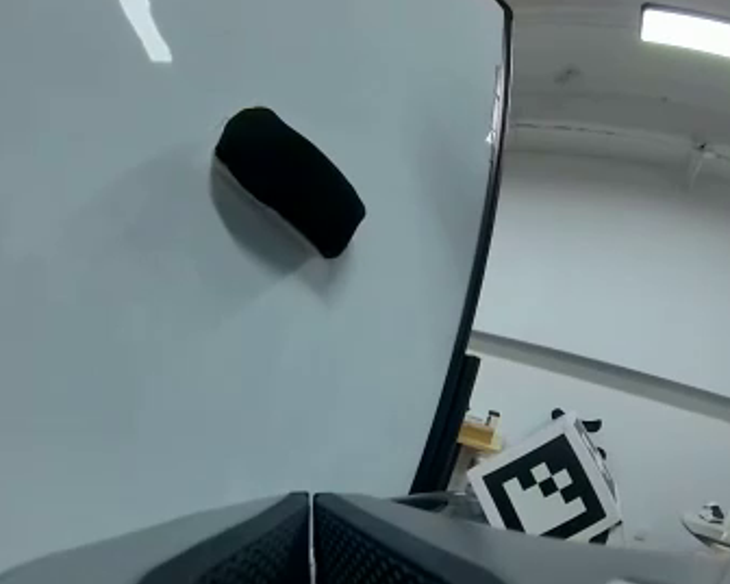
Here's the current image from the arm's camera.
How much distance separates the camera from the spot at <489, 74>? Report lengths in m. 0.428 meters.
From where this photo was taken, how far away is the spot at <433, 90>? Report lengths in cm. 35.4 centimeters.
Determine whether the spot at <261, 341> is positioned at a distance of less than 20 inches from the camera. Yes.
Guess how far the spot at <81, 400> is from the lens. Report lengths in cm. 16.4 centimeters.
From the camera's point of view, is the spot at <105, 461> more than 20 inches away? No.
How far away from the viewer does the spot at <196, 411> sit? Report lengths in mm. 211 millimeters.
